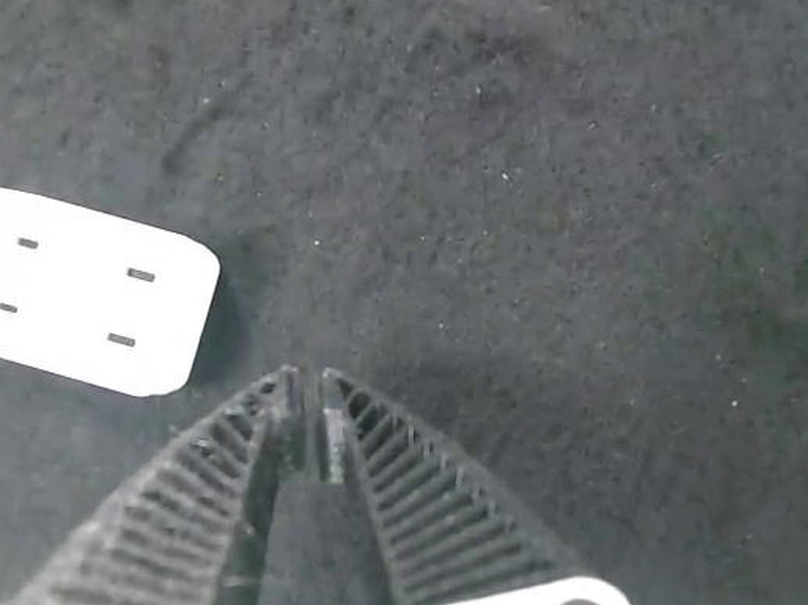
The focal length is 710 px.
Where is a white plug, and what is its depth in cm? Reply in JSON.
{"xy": [69, 291], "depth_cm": 13.0}
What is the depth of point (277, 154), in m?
0.152
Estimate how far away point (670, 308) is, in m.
0.153
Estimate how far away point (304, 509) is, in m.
0.145
